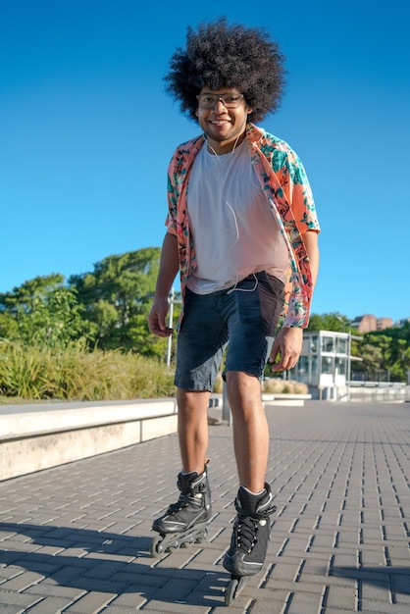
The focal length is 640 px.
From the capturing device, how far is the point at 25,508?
3.77 metres

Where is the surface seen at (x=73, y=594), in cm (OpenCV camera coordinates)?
(-46, 101, 227)

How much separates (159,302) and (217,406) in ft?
35.5

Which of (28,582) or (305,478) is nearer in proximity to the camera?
(28,582)

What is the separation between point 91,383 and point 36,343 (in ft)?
14.2

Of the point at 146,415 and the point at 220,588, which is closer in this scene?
the point at 220,588

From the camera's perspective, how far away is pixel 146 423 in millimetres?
7980

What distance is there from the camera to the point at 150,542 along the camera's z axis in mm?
2777

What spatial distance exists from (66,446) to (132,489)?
1.29 metres

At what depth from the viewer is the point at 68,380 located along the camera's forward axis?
25.5ft

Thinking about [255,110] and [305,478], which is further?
[305,478]

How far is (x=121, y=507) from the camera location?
392 cm

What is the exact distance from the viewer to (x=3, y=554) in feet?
9.05

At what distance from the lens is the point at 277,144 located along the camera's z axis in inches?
108

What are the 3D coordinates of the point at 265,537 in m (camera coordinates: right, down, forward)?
(0.23, 0.88, 2.44)

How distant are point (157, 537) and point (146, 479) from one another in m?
2.35

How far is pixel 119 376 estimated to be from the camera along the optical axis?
8.88 m

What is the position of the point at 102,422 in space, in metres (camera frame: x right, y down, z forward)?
(-0.97, 1.09, 6.07)

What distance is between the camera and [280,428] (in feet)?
38.1

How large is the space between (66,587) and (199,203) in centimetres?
164

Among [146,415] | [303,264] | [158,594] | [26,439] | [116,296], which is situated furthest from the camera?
[116,296]

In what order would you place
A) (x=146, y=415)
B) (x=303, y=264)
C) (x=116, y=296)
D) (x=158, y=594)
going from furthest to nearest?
(x=116, y=296) > (x=146, y=415) > (x=303, y=264) > (x=158, y=594)

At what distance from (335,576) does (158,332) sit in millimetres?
1324
